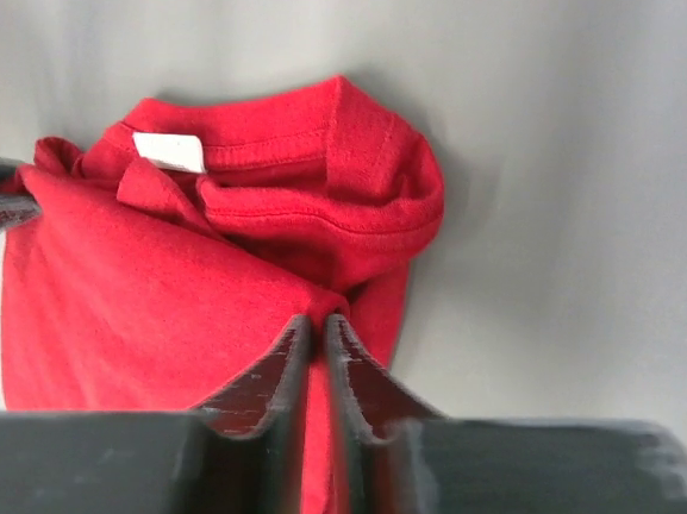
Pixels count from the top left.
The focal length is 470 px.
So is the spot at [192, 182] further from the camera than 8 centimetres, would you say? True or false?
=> True
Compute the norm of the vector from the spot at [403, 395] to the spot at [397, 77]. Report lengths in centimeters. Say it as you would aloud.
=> Eleven centimetres
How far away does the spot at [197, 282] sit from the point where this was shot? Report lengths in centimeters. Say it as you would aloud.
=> Seventeen centimetres
